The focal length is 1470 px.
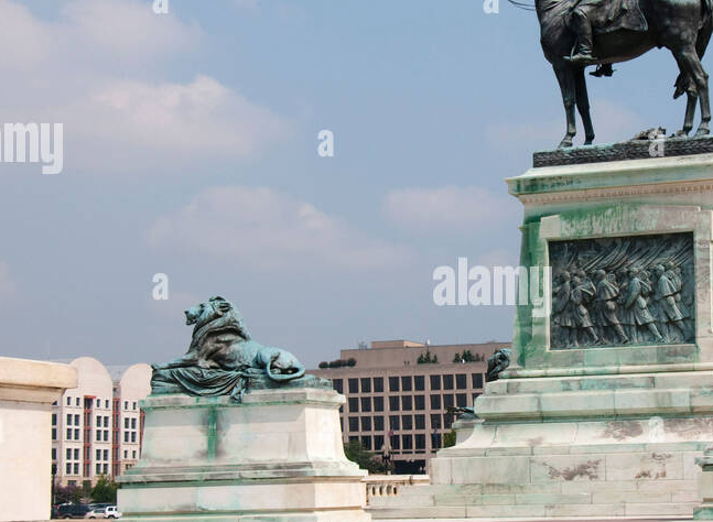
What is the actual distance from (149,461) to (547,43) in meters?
10.8

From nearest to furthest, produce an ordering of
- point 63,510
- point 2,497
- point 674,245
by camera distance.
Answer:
point 2,497 < point 674,245 < point 63,510

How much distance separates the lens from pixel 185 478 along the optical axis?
20.6 metres

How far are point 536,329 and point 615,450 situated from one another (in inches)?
127

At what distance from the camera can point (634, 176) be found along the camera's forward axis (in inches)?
962

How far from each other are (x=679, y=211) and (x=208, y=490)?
9.13 metres

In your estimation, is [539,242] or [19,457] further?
[539,242]

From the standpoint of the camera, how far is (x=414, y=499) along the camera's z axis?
23111 mm

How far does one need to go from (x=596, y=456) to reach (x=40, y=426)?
16.9 m

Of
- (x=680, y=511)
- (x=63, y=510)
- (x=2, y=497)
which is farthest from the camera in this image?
(x=63, y=510)

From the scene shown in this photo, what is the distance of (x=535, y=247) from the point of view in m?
25.0

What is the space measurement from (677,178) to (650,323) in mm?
2449

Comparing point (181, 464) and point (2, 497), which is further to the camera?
point (181, 464)

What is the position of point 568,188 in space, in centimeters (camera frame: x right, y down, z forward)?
(359, -123, 2486)

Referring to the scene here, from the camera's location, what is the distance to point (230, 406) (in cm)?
2069

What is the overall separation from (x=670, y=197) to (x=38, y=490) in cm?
1931

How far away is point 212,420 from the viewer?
2086cm

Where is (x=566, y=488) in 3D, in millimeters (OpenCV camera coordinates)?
(3215, 3485, 22190)

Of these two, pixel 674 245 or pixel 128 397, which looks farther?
pixel 128 397

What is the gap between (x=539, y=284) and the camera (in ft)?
81.5

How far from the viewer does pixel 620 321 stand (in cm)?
2418

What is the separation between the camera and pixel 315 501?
781 inches

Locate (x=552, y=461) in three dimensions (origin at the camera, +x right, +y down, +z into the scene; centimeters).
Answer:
(305, 314, 2265)
